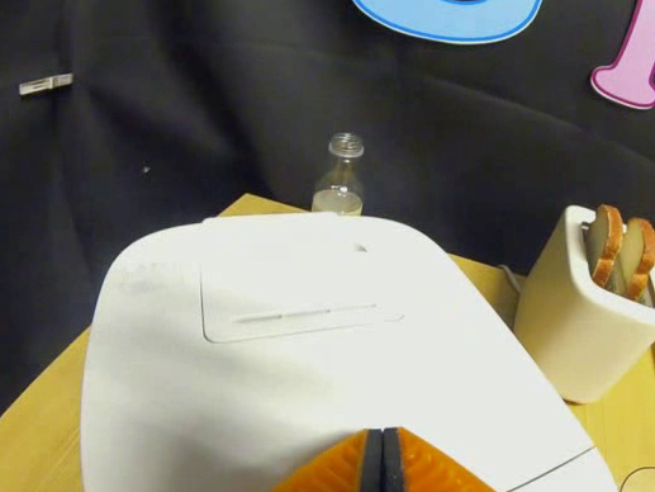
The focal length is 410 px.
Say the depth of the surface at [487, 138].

roughly 520 mm

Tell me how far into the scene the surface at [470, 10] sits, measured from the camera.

roughly 434 mm

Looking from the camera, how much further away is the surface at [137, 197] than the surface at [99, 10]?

roughly 217 mm

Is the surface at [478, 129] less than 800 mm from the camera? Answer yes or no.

yes

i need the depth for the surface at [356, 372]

roughly 185 mm

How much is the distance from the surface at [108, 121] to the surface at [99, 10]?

roughly 241 mm

